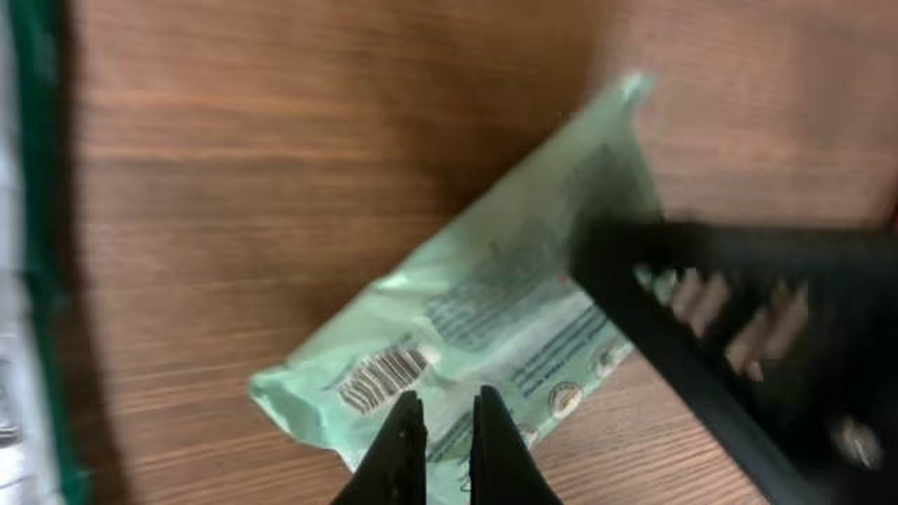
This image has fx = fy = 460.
Checking alignment with the barcode at pixel x=385, y=373: does the arm go left or right? left
What left-right and up-down translation of the end effector aligns it with the pale green packet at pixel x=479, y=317, leaving depth alone, in centimeters? Roughly is fine. right by 1, up by 0
Along the gripper's axis, how far is the pale green packet ahead of the jaws, in centimeters? Roughly is fine. Digits only. 3
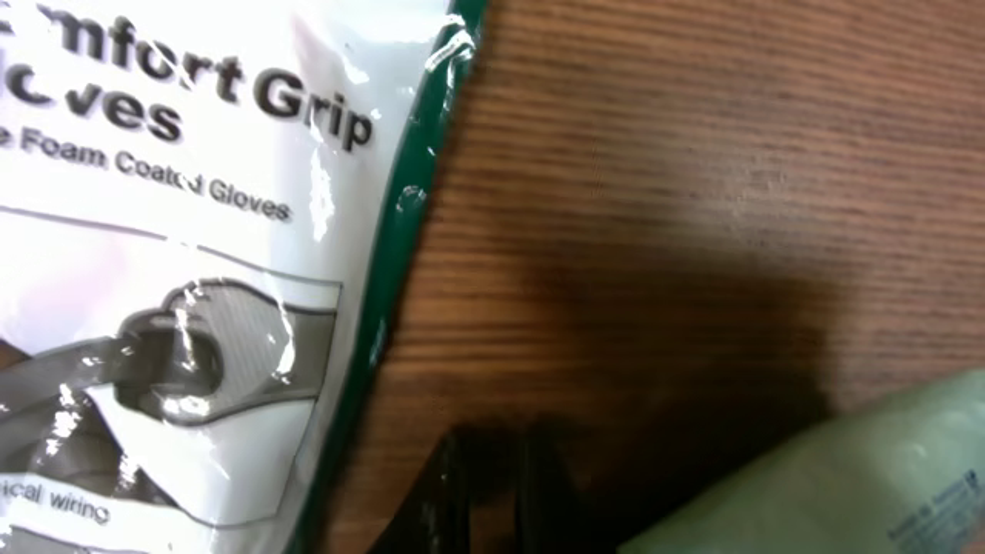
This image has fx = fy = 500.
Checking alignment with the packet at pixel x=223, y=123: does the arm go left or right? left
